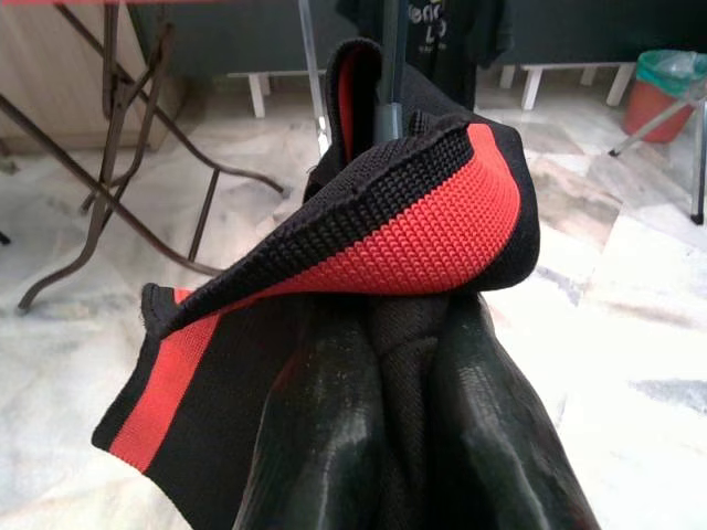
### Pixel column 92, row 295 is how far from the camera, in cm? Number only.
96.0

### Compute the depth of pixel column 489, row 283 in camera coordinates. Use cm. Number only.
7.1

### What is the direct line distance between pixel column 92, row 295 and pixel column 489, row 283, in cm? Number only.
107.3

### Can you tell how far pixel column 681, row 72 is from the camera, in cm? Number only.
132.6

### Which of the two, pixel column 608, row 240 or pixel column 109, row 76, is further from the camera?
pixel column 608, row 240

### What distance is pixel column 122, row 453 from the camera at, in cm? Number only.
10.4

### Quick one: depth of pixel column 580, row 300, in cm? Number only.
97.3

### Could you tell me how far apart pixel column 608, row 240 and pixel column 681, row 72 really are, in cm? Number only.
65.1

